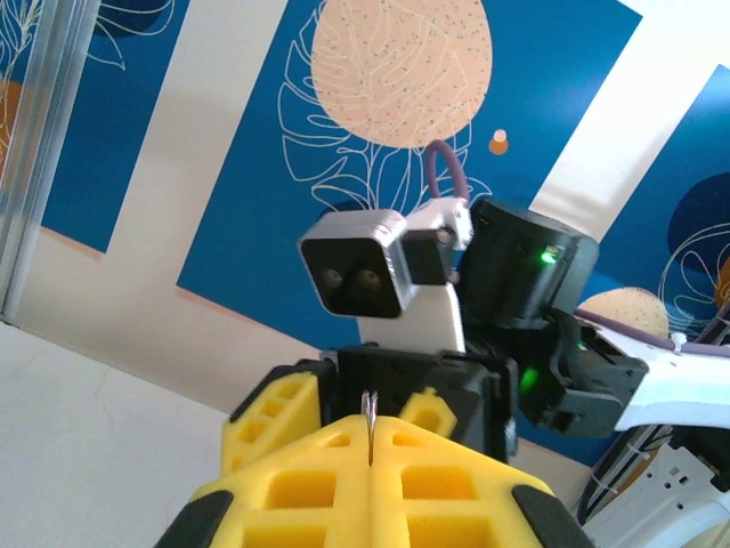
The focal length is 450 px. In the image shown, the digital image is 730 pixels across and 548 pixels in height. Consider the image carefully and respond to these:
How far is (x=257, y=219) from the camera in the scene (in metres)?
0.649

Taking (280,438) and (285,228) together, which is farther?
(285,228)

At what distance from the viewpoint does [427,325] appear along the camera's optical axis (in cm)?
20.0

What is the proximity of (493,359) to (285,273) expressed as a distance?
0.515 metres

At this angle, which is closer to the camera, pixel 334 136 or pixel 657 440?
pixel 334 136

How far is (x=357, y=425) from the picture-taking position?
0.281 ft

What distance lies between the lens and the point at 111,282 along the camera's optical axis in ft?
2.218

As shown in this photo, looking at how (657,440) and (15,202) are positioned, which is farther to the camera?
(657,440)

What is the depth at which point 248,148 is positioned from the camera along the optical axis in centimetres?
61.9

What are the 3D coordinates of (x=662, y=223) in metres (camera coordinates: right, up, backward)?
(0.435, 0.074, -0.653)

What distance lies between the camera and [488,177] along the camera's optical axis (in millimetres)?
632

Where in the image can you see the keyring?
(371,414)

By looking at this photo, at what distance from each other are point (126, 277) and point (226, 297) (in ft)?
0.501

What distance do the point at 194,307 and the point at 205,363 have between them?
0.096 meters

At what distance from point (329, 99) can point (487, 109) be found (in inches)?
8.44

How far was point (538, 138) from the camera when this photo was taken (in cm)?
61.6

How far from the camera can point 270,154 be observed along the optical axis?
0.622 meters

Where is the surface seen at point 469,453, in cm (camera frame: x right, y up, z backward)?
(1.7, -3.0, -7.4)
